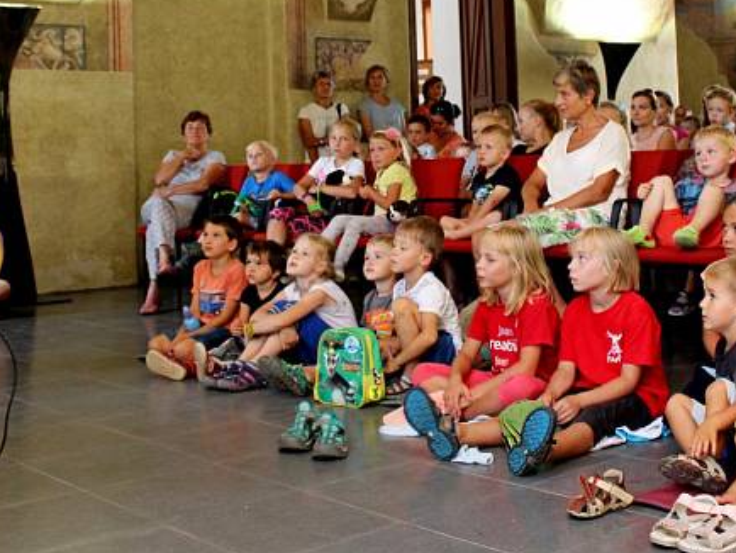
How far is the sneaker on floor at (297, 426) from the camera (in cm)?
474.6
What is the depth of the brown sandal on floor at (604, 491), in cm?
377.0
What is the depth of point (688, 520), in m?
3.49
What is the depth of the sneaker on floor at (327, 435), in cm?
462.9
